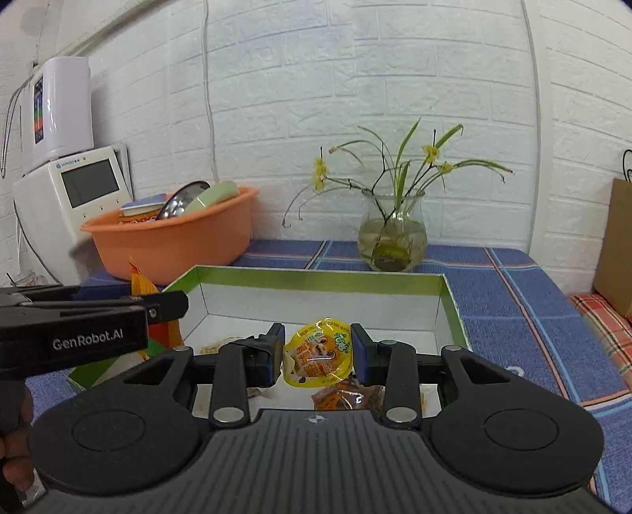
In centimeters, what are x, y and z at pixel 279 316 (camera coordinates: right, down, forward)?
(-4.2, 6.7, 32.5)

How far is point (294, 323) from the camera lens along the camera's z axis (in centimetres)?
32.5

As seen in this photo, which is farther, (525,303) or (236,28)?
(236,28)

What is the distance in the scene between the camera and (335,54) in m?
0.45

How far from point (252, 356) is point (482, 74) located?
0.56 meters

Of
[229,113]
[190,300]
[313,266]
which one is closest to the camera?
[190,300]

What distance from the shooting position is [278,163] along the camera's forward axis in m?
0.56

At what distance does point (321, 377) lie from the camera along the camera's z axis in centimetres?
12.0

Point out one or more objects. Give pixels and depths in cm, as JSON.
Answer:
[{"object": "yellow jelly cup", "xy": [318, 356], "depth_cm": 12.3}, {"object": "green-rimmed box", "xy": [316, 278], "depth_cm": 29.8}]

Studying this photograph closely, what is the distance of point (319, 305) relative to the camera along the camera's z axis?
0.31 metres

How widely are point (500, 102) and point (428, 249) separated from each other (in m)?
0.31

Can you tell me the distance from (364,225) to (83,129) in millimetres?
750

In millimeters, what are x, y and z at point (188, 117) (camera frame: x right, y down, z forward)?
(-291, -314, 569)

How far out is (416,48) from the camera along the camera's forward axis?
406 mm

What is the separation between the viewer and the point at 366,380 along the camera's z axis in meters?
0.09

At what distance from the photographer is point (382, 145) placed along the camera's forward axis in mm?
497

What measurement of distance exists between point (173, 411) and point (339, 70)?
0.56m

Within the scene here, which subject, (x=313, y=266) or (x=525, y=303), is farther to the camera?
(x=313, y=266)
